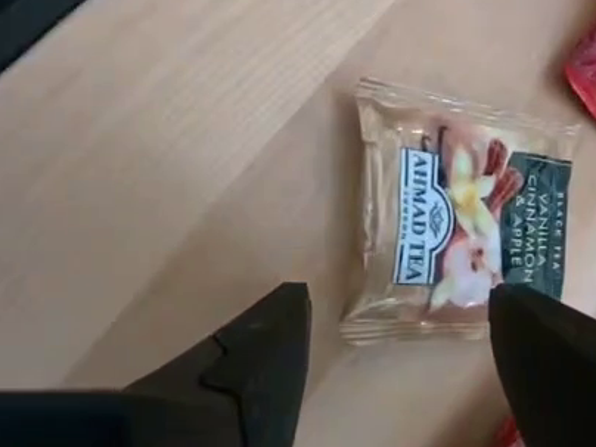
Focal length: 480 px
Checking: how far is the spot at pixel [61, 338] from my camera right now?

4.0 in

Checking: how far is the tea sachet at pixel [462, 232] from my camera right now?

5.0 in

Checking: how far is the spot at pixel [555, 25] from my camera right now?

5.5 in

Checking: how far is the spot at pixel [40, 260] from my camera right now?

3.9 in

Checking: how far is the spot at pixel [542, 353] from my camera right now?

3.0 in

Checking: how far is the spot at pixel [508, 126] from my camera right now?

5.3 in

